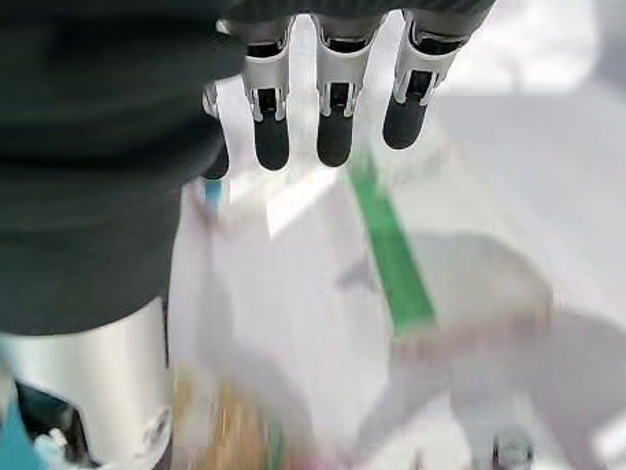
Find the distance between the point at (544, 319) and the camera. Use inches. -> Around 8.4 in
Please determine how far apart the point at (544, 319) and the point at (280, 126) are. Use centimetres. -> Around 16.8 cm
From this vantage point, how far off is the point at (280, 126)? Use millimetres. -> Around 141 mm
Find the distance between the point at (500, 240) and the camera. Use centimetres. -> Around 25.1 cm
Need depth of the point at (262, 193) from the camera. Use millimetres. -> Around 367 mm
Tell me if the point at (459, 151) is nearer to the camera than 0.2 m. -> No
